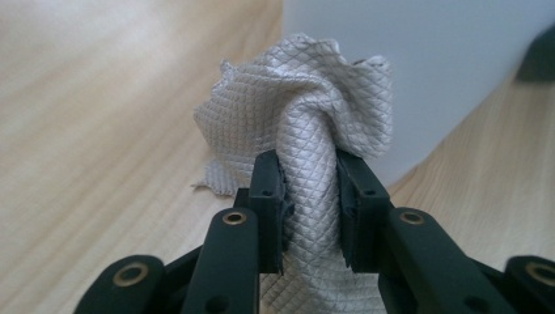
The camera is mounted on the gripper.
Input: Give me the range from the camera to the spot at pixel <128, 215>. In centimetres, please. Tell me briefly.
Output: Somewhere near 13.9 centimetres.
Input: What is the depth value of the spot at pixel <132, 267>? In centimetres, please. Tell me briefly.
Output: 5.9 centimetres.
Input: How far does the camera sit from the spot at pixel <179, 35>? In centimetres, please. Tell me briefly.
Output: Close to 19.9 centimetres.
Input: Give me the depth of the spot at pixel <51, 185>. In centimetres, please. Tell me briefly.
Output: Close to 14.4 centimetres.
